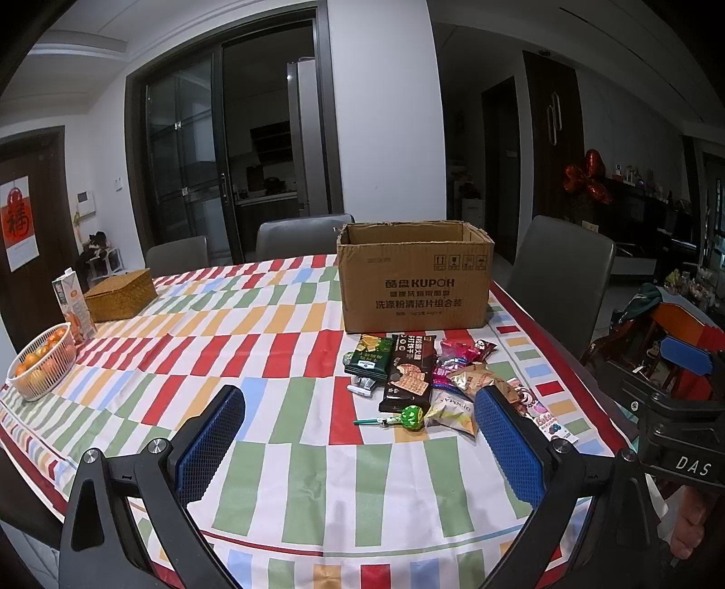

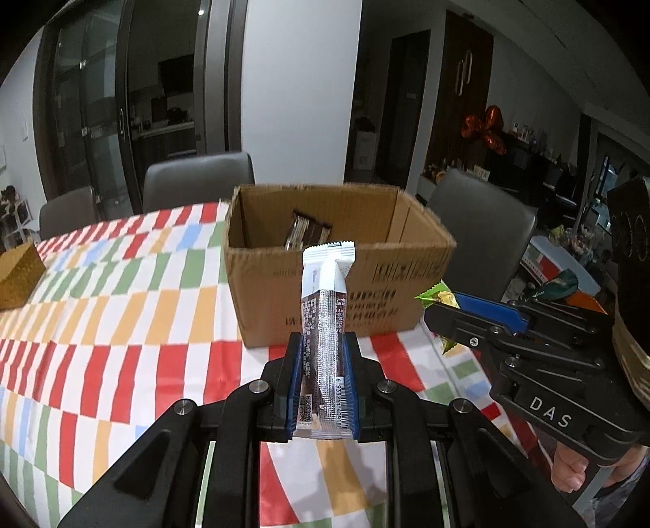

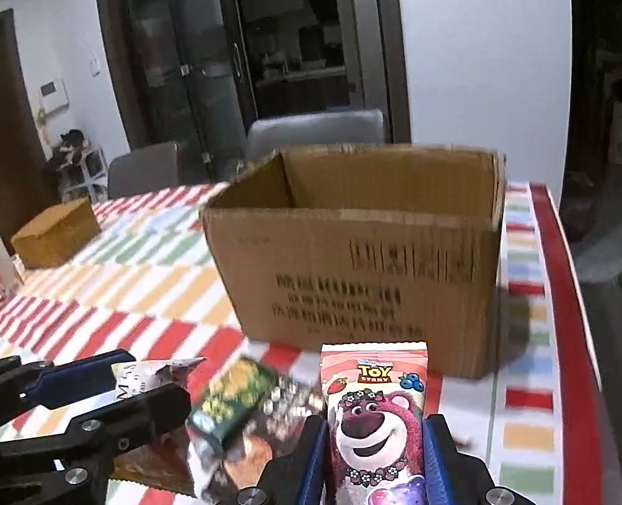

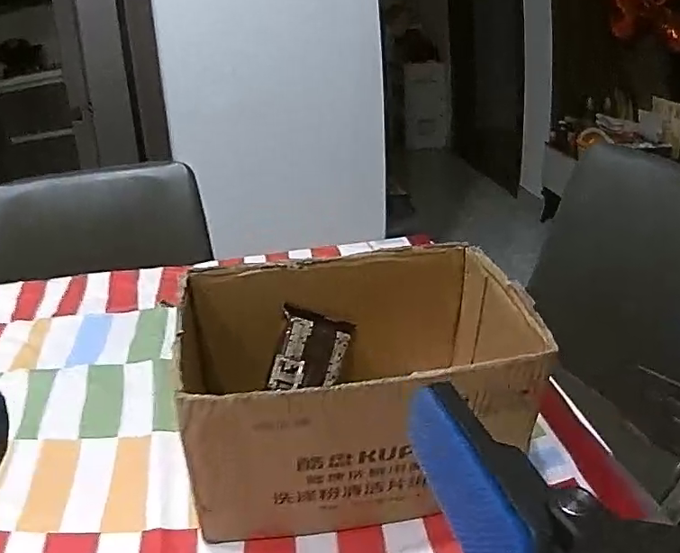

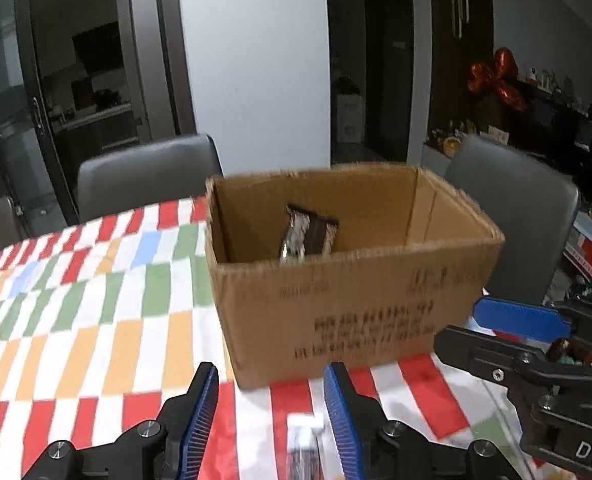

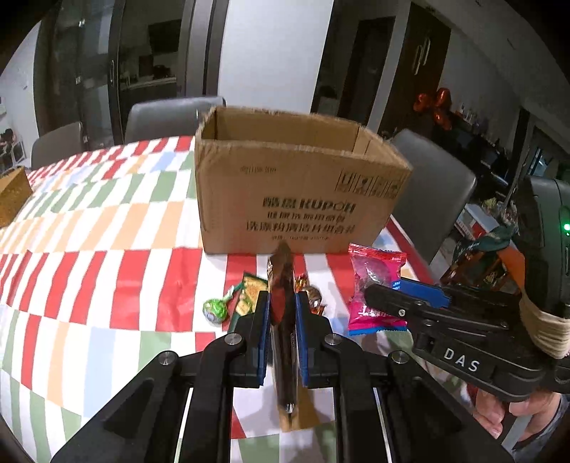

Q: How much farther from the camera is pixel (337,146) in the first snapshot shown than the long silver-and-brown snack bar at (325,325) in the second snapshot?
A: 1218 mm.
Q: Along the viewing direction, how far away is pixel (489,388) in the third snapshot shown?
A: 269 mm.
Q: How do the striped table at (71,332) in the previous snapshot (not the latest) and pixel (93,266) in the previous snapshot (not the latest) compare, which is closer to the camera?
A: The striped table at (71,332) in the previous snapshot (not the latest).
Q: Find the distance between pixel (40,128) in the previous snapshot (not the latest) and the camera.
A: 1052 mm.
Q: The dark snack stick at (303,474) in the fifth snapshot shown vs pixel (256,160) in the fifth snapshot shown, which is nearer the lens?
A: The dark snack stick at (303,474) in the fifth snapshot shown.
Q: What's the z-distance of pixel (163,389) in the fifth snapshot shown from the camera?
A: 261 mm.
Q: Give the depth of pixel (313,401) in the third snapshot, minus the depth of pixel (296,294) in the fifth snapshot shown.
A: 59 mm.
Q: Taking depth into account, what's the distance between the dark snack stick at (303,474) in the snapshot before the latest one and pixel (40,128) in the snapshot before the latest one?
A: 1659 mm.
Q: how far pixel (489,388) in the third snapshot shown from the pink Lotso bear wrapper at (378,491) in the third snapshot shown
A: 221 mm.
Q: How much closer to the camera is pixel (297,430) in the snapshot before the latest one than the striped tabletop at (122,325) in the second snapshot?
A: 65 mm.
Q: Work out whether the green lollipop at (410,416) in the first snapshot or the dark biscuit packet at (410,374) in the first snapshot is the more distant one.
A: The dark biscuit packet.
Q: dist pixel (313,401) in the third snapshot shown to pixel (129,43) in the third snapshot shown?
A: 2245 mm.
